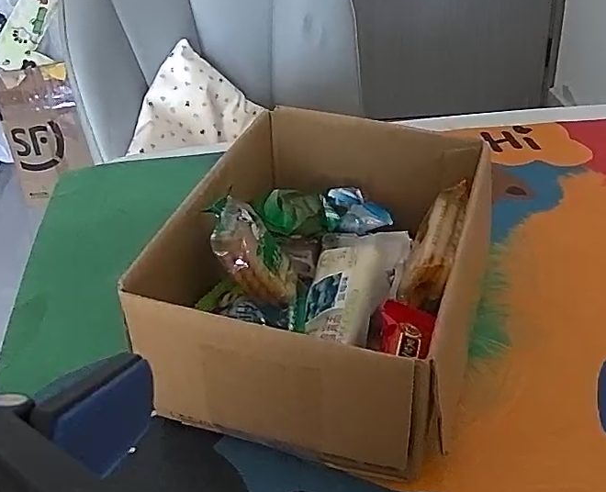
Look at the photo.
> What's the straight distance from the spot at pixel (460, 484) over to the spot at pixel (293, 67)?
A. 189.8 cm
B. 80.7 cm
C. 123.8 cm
B
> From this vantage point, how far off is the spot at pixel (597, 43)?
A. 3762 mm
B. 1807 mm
B
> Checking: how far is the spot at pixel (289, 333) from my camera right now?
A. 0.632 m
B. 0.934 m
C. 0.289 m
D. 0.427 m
C
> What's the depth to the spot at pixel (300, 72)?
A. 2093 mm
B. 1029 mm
B
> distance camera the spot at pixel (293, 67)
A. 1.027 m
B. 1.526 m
A
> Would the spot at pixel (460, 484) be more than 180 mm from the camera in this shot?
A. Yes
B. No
A
